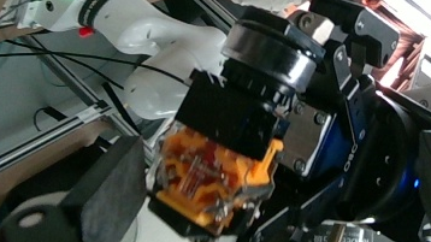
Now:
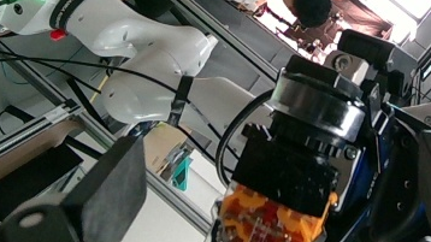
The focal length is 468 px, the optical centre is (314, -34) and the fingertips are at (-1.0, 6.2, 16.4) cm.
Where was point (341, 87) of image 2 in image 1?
[293, 36]
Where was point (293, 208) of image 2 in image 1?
[230, 148]
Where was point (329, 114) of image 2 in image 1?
[278, 62]
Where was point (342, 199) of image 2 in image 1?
[309, 163]
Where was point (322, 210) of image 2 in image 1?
[262, 153]
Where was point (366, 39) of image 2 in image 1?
[341, 4]
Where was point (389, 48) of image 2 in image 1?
[358, 11]
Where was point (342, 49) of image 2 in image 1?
[311, 11]
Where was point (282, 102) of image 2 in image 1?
[232, 48]
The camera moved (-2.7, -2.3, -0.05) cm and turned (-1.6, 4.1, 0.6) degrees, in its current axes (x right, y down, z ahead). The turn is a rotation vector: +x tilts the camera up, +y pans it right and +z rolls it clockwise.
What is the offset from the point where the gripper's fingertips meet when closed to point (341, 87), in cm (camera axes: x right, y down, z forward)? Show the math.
In image 1: (293, 36)
Lens distortion: small
Without the rotation = (293, 36) rotated by (1.6, -4.1, -0.6) degrees = (260, 23)
Parallax in x = 260 - 341 = -81 px
Pixels from centre = 260 - 314 = -54 px
Depth = (focal length * move right - pixels from centre * move ahead) / parallax = (468 * (-2.7) - (-54) * (-0.05)) / (-81) = (-1263.6 - 2.7) / (-81) = -1266.3 / (-81) = 15.6 cm
Right of the camera = (x - centre x) * depth / focal length = (341 - 314) * 15.6 / 468 = 0.9 cm
Down from the camera = (y - centre y) * depth / focal length = (87 - (-34)) * 15.6 / 468 = 4.0 cm
From the fingertips = (right, down, depth) - fingertips = (0.9, 4.0, 15.6) - (-1.0, 6.2, 16.4) = (1.9, -2.2, -0.8) cm
Between the fingers? no
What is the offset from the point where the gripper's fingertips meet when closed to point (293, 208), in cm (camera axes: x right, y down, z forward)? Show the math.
In image 1: (230, 148)
Lens distortion: small
Without the rotation = (230, 148) rotated by (1.6, -4.1, -0.6) degrees = (198, 137)
Parallax in x = 198 - 293 = -95 px
Pixels from centre = 198 - 314 = -116 px
Depth = (focal length * move right - pixels from centre * move ahead) / parallax = (468 * (-2.7) - (-116) * (-0.05)) / (-95) = (-1263.6 - 5.8) / (-95) = -1269.4 / (-95) = 13.4 cm
Right of the camera = (x - centre x) * depth / focal length = (293 - 314) * 13.4 / 468 = -0.6 cm
Down from the camera = (y - centre y) * depth / focal length = (208 - (-34)) * 13.4 / 468 = 6.9 cm
From the fingertips = (right, down, depth) - fingertips = (-0.6, 6.9, 13.4) - (-1.0, 6.2, 16.4) = (0.4, 0.7, -3.0) cm
Between the fingers? maybe
